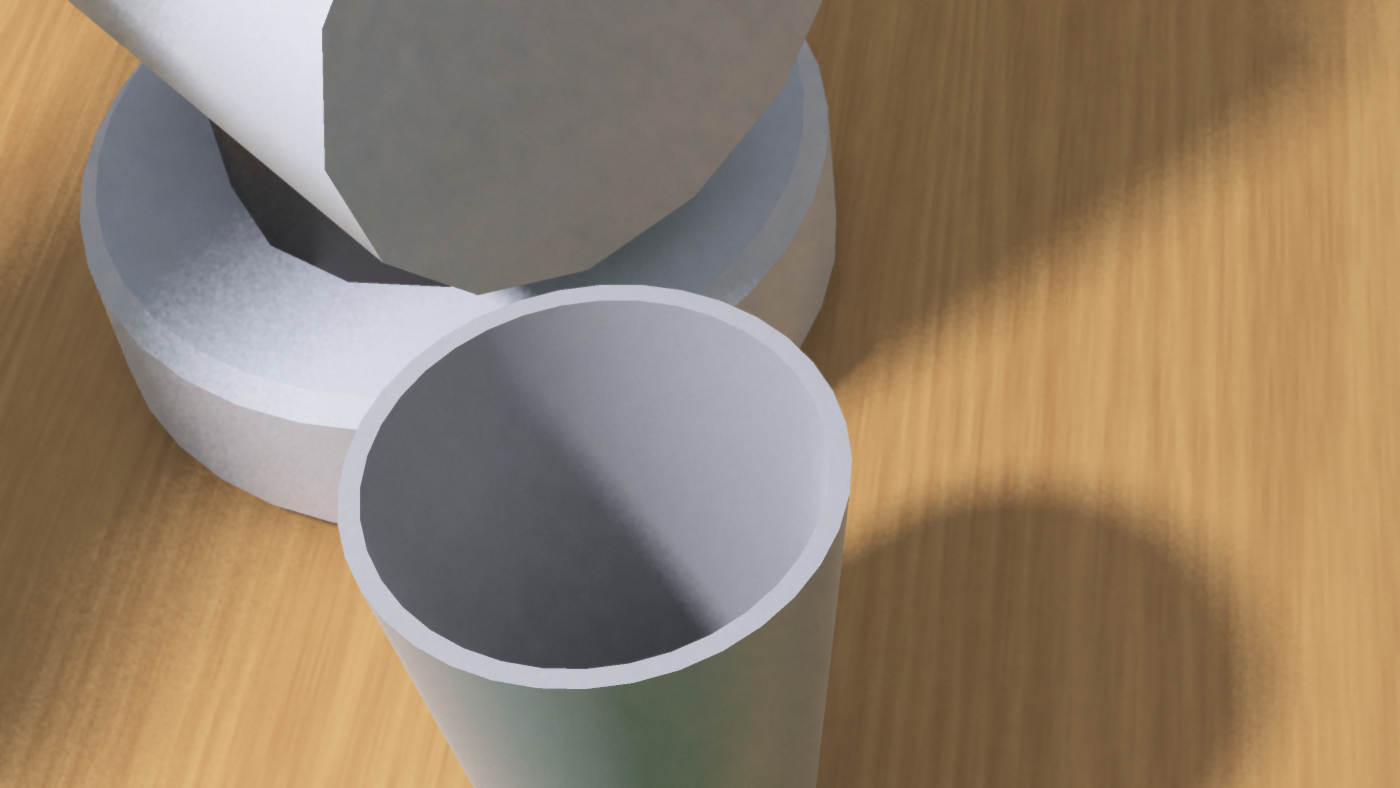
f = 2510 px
The point at (676, 153) appears at a camera distance of 41.0 centimeters.
In the real scene, the cup at (608, 541) and the point at (283, 320) are separated by 7.8 centimeters, point to point.
Taking depth into account, the point at (393, 169) and the point at (511, 296) are 6.3 centimeters apart.
The point at (283, 320) has a depth from the camera of 42.7 centimeters.
From the lens, the cup at (608, 541) is about 38.6 centimeters away.
From the point at (676, 153) to the point at (542, 268) it is 3.0 centimeters.
From where the picture was taken, the point at (511, 296) is about 42.5 centimeters away.
